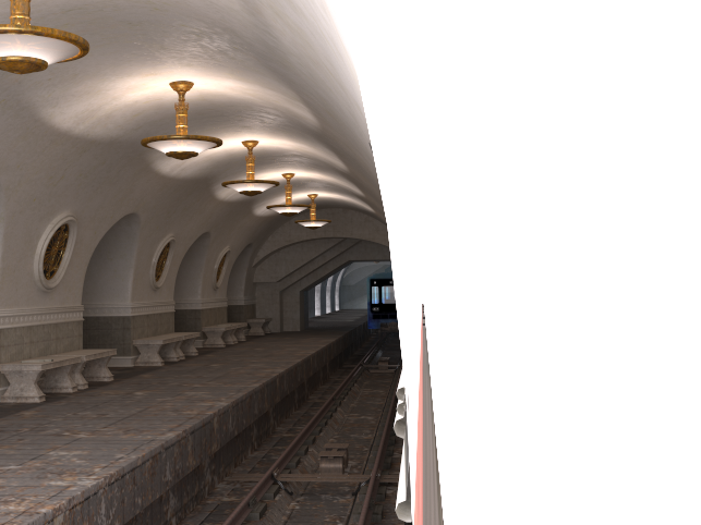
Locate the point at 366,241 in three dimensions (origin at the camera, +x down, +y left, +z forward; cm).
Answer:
(-74, -55, 3330)

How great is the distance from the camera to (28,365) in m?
12.6

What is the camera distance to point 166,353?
19879 mm

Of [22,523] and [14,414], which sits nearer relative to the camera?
[22,523]

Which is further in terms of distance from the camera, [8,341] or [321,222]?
[321,222]

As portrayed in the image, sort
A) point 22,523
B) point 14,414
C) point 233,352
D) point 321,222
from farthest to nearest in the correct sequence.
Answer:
point 321,222, point 233,352, point 14,414, point 22,523

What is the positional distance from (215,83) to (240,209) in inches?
491

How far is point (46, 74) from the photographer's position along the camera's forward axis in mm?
10112

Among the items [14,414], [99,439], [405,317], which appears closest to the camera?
[405,317]

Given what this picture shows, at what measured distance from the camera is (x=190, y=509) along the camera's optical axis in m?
10.8

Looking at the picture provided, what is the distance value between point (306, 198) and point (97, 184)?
12970 mm

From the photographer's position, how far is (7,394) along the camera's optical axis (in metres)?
12.7

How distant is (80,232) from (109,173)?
1151mm

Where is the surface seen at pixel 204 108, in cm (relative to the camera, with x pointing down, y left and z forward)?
(-217, 206, 1345)

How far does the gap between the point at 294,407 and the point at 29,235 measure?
799cm

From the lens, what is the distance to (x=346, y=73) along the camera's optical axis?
15.5ft

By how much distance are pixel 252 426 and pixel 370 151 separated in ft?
24.2

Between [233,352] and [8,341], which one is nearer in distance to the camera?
[8,341]

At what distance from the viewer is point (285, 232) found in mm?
31038

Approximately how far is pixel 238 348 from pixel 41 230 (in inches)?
431

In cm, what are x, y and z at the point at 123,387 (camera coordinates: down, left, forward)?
(189, 343, 1454)

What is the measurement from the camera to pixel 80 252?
50.5 feet

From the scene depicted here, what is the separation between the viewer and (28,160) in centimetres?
1191
